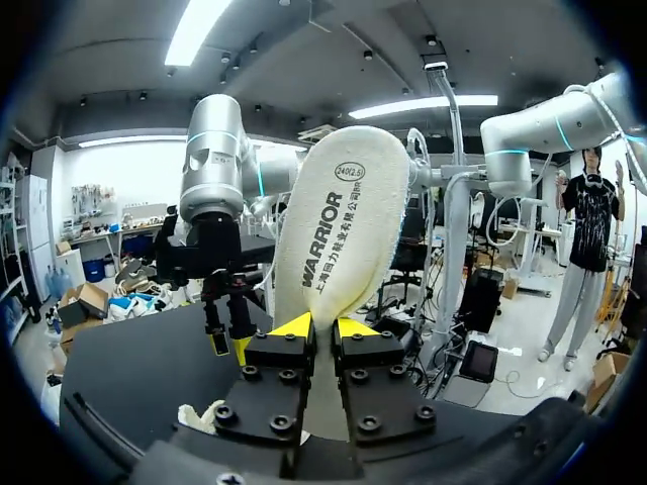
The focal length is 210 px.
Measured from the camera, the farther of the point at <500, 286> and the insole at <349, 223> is the point at <500, 286>.
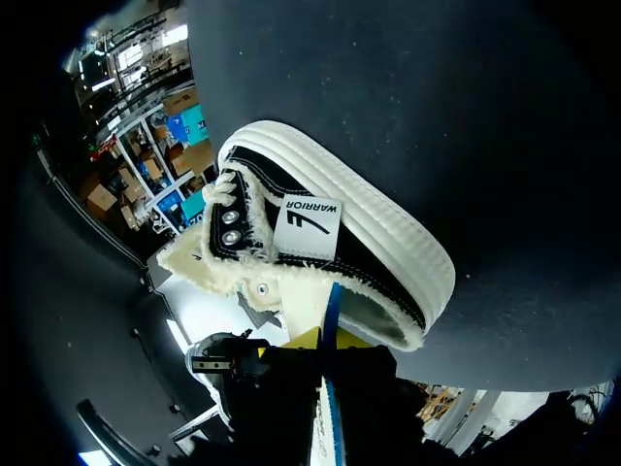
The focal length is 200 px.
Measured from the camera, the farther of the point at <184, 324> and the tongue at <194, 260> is the point at <184, 324>.
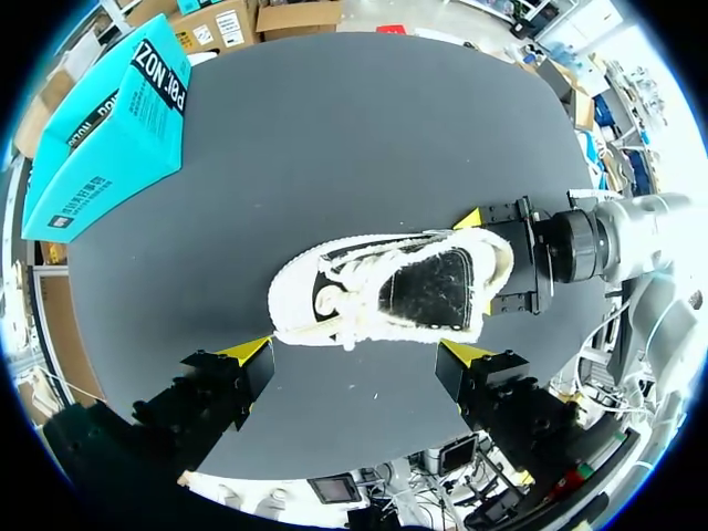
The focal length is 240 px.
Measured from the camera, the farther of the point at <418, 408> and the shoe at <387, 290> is the point at <418, 408>.
